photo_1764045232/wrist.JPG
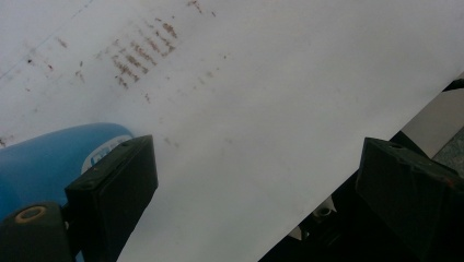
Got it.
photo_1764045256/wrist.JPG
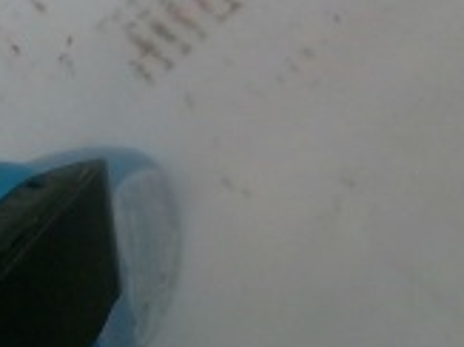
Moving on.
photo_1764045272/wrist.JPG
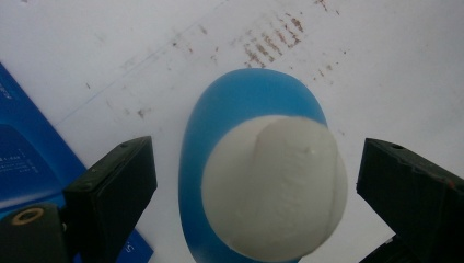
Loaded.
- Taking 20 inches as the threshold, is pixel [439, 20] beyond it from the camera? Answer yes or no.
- no
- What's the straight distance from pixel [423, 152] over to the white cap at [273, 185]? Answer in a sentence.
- The distance is about 11.1 inches.
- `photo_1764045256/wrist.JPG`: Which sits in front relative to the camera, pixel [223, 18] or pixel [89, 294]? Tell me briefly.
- Looks like pixel [89, 294].
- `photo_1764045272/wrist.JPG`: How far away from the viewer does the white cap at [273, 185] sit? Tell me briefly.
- Estimated at 1.7 inches.
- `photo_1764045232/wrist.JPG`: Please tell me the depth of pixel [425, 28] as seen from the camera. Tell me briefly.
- Around 10.2 inches.
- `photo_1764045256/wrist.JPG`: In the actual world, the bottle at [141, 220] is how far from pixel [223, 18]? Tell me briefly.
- Just about 4.2 inches.
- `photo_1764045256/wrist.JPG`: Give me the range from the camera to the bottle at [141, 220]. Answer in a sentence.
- The depth is 12.3 inches.
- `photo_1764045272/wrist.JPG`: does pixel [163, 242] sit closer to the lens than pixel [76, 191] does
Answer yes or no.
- no
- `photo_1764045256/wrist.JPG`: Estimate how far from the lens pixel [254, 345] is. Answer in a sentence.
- Pixel [254, 345] sits about 12.4 inches away.
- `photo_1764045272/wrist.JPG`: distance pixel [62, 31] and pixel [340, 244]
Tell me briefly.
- 13.9 inches or so.
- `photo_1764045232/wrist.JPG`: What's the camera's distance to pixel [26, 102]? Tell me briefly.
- Around 8.3 inches.
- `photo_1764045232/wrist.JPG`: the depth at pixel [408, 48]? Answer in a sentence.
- It's about 10.2 inches away.
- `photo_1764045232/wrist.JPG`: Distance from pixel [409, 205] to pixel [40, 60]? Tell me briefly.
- Straight line: 10.8 inches.
